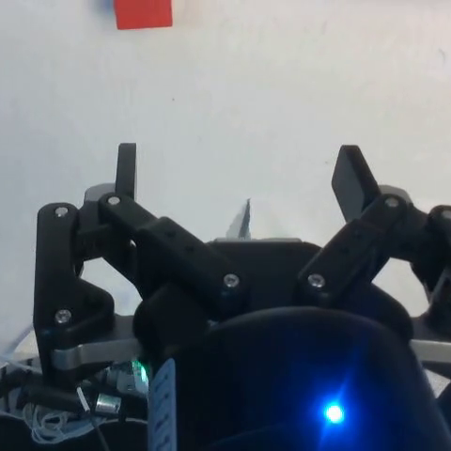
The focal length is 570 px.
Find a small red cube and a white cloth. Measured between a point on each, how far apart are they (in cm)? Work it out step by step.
Small red cube: pixel (134, 14), depth ≈ 49.4 cm
White cloth: pixel (239, 101), depth ≈ 60.9 cm
Gap in the image plane ≈ 11.4 cm
Depth gap = 60.9 - 49.4 = 11.5 cm
Total distance = √(gap in the image plane² + depth gap²) = √(11.4² + 11.5²) = 16.2 cm
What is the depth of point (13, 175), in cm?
66.5
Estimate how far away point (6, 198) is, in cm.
68.8
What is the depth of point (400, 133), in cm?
64.4
